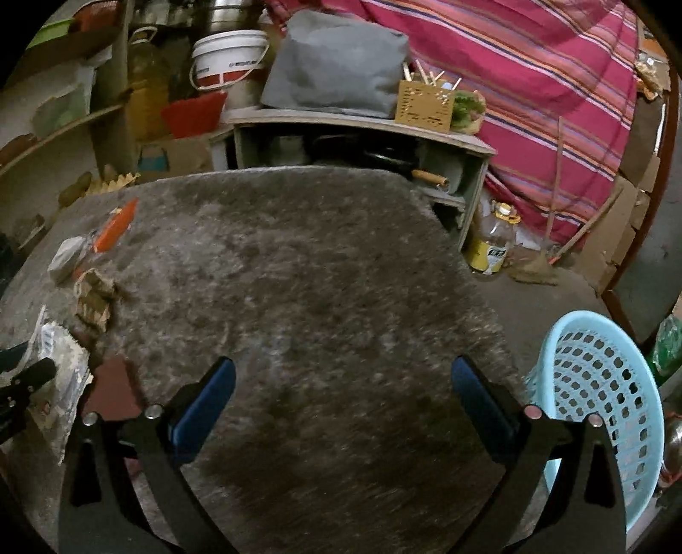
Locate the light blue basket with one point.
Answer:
(596, 391)

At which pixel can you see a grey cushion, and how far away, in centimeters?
(336,63), 55.3 centimeters

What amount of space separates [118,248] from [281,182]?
0.804 feet

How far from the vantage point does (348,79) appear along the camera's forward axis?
1.898 feet

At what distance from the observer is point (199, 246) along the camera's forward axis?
0.791ft

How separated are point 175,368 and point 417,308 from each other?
0.596ft

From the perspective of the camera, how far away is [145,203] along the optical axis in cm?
30.7

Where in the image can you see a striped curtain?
(533, 72)

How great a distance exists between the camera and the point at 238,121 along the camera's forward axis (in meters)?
0.63

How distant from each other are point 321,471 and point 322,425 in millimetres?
28

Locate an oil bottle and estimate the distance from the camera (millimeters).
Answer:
(490, 243), 909 millimeters

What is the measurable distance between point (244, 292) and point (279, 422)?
108 mm

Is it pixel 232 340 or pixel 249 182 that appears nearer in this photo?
pixel 232 340

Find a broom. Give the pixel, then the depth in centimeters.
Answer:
(550, 255), 106.6 centimeters

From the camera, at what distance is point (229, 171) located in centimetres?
37.7

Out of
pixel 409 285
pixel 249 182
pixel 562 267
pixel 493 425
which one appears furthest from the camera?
pixel 562 267

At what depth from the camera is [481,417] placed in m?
0.08

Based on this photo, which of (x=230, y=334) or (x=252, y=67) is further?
(x=252, y=67)

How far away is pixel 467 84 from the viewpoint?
0.71 meters

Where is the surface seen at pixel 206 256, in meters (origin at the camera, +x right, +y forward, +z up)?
(-0.132, 0.230, 0.023)

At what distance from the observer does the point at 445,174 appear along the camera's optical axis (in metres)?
0.71

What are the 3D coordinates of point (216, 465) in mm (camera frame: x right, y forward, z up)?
(-68, 103, -100)
